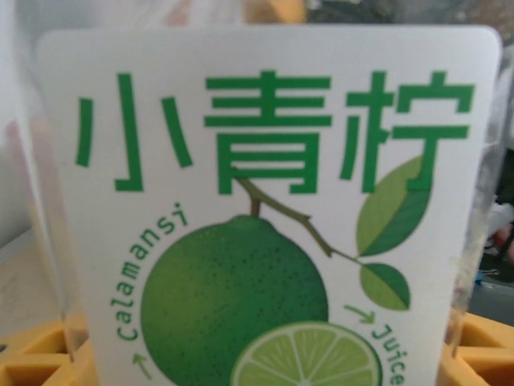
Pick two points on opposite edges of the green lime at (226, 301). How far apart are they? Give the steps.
Real size ≈ 2.1 cm
Edges: (185, 237), (252, 341)
Apparent size = sqrt((252 - 185)^2 + (341 - 237)^2) = 124 px
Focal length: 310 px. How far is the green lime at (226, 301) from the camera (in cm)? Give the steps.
Depth = focal length * real size / apparent size = 310 * 2.1 / 124 = 5.2 cm
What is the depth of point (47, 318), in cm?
52.4
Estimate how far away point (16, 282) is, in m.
0.578
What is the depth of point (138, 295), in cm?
5.4
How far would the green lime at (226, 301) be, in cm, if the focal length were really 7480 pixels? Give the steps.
Depth = focal length * real size / apparent size = 7480 * 2.1 / 124 = 126.7 cm
